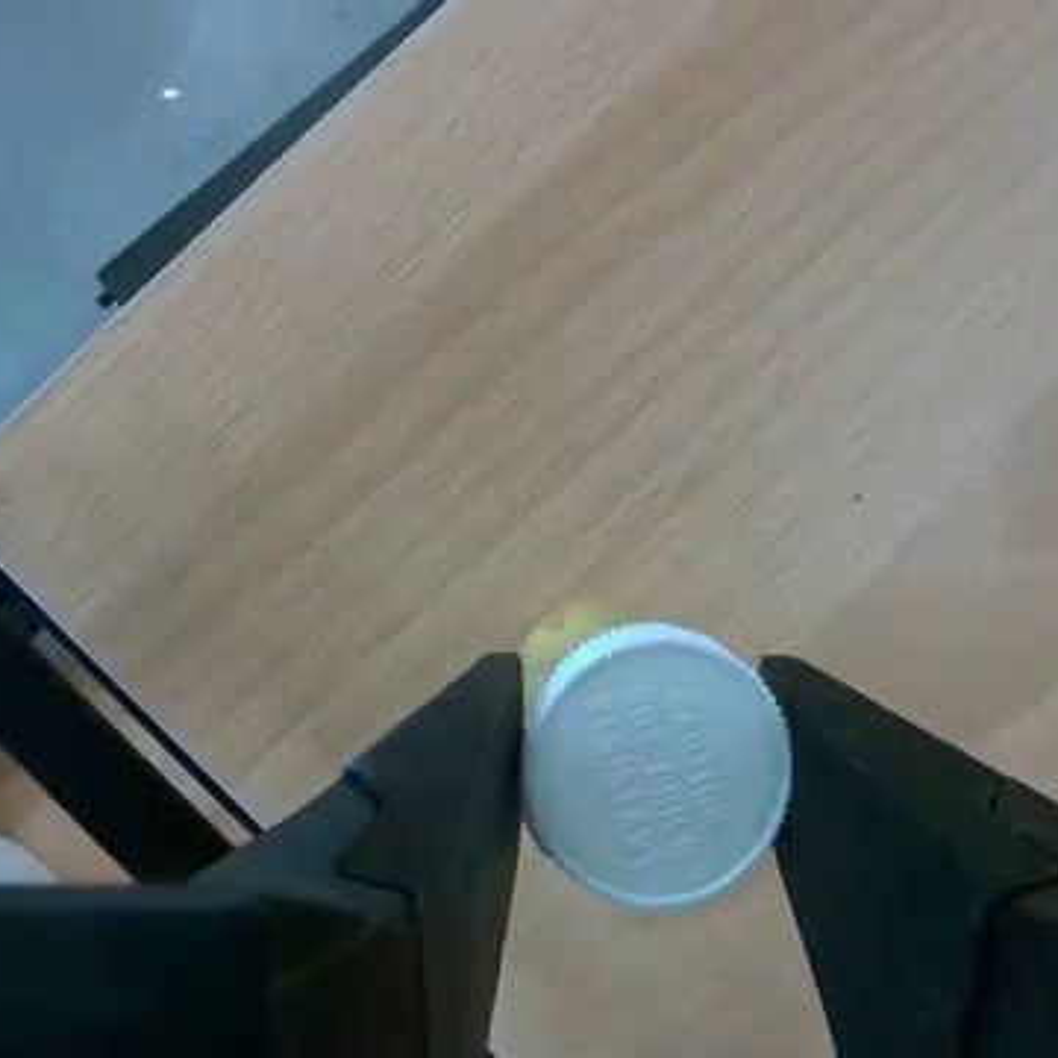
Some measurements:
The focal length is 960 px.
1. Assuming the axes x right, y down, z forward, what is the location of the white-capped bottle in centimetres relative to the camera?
(0.7, 2.1, 8.9)
